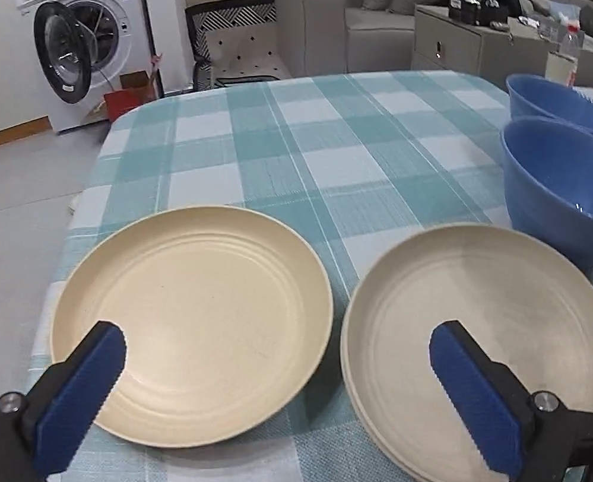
From the look of it, the spot at (x=568, y=191) is 29.9 centimetres from the camera.
As for the spot at (x=31, y=366) and the spot at (x=298, y=205), the farther away is the spot at (x=298, y=205).
The estimated depth of the spot at (x=433, y=222) from the camera is 32.0 centimetres.
